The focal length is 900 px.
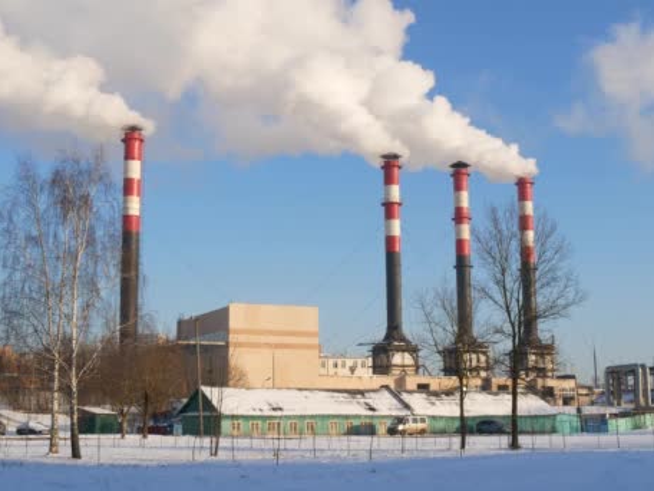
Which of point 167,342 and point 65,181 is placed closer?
point 65,181

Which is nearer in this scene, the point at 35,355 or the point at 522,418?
the point at 35,355

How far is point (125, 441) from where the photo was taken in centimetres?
4316

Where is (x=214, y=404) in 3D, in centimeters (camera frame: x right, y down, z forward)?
(-647, 911, 5198)

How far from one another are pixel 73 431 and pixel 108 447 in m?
8.13

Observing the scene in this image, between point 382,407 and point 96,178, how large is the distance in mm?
33809

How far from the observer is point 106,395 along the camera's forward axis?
6090 centimetres

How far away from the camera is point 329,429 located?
56.6 meters

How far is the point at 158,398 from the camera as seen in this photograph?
176 ft

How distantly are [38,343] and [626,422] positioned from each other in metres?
45.2

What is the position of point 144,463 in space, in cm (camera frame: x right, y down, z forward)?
(-537, 638, 2657)

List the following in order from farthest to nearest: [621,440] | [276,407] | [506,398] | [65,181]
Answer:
[506,398] > [276,407] > [621,440] > [65,181]

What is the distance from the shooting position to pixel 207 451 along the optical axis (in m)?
34.7

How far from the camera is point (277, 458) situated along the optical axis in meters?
27.0

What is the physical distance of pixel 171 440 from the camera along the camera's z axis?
44.6 meters

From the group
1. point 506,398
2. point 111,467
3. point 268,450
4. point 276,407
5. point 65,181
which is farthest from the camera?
point 506,398

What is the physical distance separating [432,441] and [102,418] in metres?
25.0

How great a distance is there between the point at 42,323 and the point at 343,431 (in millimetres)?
30147

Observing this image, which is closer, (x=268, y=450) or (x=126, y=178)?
(x=268, y=450)

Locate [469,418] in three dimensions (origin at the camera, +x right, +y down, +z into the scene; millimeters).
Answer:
(9596, 11619, 60511)

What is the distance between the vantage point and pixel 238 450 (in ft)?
119

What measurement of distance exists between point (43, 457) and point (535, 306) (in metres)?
19.4

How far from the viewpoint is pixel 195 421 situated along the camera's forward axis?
176ft
